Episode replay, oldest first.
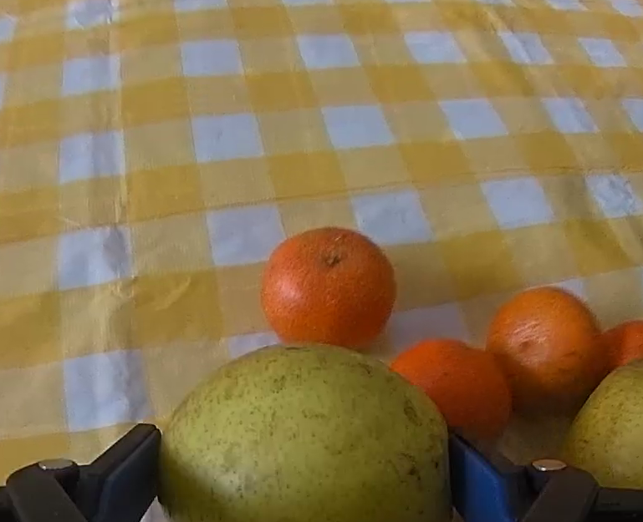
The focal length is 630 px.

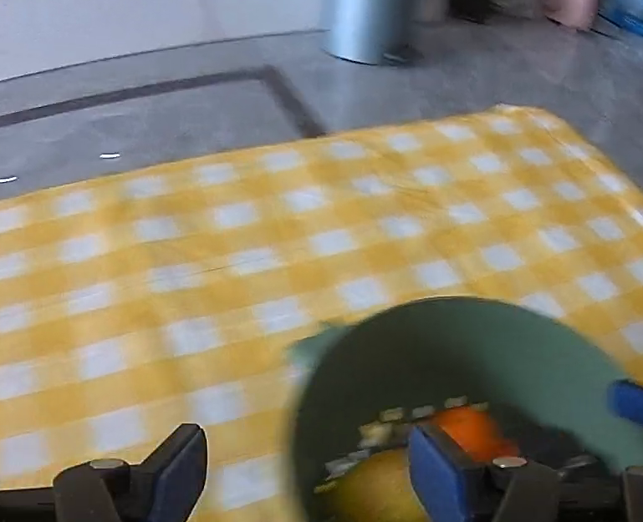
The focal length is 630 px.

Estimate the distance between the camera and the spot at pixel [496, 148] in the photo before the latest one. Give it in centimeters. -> 30 cm.
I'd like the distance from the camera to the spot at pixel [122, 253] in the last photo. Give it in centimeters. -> 46 cm.
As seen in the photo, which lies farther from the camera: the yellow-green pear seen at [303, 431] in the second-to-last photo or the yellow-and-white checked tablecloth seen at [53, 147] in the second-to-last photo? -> The yellow-and-white checked tablecloth.
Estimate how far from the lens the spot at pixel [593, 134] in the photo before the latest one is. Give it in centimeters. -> 32 cm.
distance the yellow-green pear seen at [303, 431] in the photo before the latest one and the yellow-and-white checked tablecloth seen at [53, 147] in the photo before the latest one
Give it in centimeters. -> 21 cm.
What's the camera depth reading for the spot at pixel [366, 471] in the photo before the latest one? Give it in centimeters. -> 12 cm.
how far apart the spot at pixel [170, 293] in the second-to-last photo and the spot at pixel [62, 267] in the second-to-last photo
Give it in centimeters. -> 5 cm.
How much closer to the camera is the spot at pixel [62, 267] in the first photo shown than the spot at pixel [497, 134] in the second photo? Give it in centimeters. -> 39 cm.
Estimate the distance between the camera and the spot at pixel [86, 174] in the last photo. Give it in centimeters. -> 121 cm.
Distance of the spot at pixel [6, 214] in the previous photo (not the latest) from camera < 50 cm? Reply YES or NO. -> YES.
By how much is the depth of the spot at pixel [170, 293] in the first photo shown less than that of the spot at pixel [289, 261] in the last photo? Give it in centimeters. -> 23 cm.
